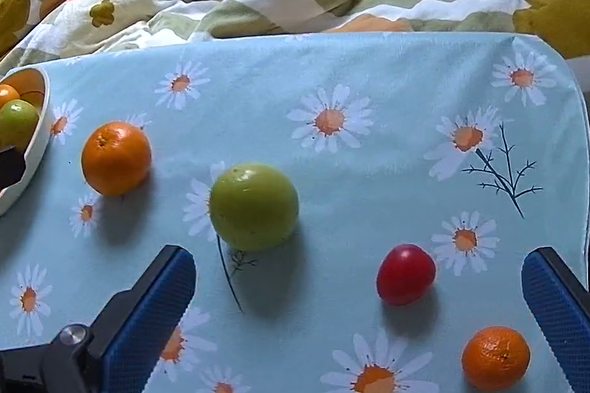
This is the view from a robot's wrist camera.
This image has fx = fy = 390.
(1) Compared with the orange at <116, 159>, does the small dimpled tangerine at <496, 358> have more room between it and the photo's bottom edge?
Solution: No
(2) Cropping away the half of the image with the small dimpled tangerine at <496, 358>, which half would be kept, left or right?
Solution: Left
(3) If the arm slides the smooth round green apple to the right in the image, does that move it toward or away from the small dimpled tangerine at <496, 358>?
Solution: Toward
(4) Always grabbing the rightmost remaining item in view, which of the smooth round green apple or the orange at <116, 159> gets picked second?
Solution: The orange
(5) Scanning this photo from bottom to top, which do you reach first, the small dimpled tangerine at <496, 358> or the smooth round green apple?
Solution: The small dimpled tangerine
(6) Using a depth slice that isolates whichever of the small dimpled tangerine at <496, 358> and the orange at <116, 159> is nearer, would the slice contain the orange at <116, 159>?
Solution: No
